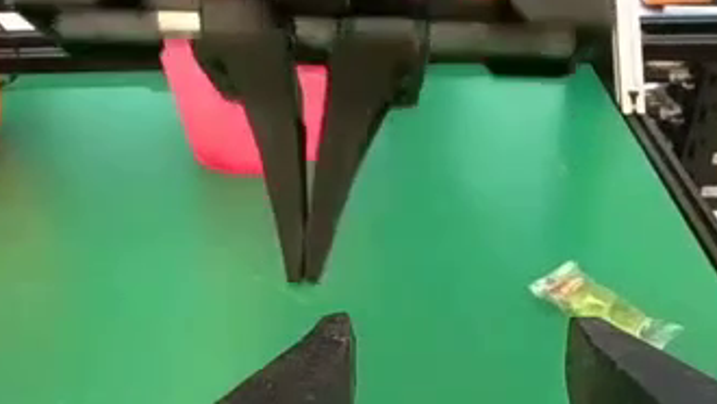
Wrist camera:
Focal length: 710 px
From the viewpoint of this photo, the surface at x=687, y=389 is 7.3 centimetres away.
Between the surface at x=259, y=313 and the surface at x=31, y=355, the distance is 12.8 centimetres.
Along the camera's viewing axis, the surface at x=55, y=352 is 39.4 centimetres out.
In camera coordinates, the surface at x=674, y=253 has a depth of 45.2 centimetres.
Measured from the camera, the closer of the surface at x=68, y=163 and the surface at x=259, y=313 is the surface at x=259, y=313.
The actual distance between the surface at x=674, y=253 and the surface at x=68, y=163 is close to 45.2 centimetres.
